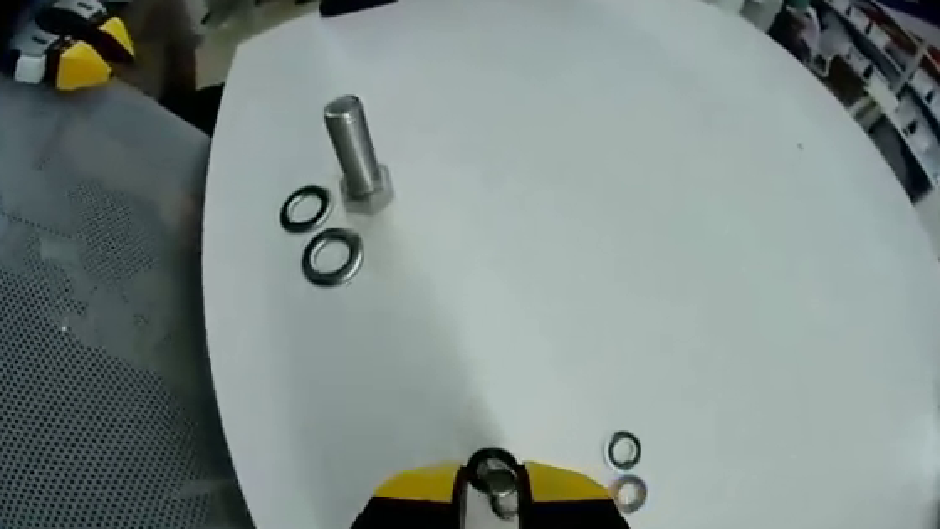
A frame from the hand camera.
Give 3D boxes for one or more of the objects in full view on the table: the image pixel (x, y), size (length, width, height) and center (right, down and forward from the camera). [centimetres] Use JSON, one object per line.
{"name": "large silver bolt", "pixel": [366, 187], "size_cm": [3.3, 2.1, 7.0], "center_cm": [-6.1, -5.6, 17.7]}

